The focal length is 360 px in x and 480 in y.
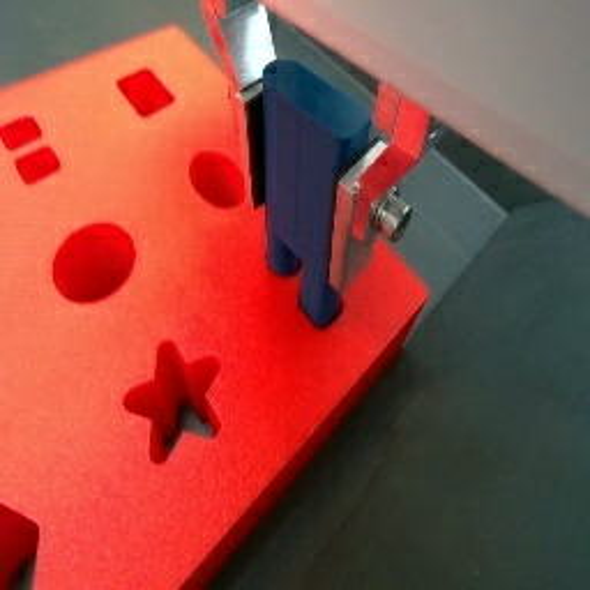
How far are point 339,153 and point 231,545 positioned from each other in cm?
11.8

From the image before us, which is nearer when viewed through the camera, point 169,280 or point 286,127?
point 286,127

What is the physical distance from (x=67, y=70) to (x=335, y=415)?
0.744ft

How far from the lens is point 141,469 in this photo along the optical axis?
12.9 centimetres

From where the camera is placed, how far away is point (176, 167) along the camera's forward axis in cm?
19.6

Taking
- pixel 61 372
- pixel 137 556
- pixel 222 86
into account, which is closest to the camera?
pixel 137 556

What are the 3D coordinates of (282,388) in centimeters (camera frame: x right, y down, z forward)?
(-0.2, 2.9, 14.7)

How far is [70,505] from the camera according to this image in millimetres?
121

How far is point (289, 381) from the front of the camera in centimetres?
14.9

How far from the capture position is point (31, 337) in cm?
14.6

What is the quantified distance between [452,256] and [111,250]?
219mm

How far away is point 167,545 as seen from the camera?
0.12 metres

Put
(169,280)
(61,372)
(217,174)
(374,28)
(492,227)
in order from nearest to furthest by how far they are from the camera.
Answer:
1. (374,28)
2. (61,372)
3. (169,280)
4. (217,174)
5. (492,227)

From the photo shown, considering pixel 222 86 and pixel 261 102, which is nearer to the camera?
pixel 261 102

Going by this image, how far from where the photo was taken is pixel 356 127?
0.357ft

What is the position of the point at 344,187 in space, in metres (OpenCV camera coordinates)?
(0.017, -0.025, 0.110)

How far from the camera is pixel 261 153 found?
0.457 ft

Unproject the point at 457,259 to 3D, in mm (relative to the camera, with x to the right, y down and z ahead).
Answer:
(120, -19, 253)

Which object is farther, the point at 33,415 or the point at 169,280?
the point at 169,280

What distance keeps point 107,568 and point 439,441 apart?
12.5cm

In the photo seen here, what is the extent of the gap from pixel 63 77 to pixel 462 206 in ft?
0.93

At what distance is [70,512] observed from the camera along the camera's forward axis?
0.12 m

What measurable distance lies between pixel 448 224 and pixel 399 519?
188 millimetres
